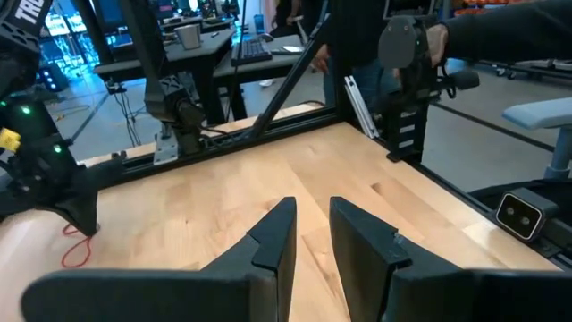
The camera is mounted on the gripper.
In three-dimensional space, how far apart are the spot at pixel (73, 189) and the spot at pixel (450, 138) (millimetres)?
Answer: Roughly 2313 mm in a straight line.
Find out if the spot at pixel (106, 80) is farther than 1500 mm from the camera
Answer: No
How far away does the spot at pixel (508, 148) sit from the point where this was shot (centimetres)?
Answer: The depth is 191.1 cm.
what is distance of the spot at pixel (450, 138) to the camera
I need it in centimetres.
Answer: Maybe 213.5 cm.
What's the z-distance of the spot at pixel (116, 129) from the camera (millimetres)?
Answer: 3264 mm.
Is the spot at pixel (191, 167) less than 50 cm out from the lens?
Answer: No
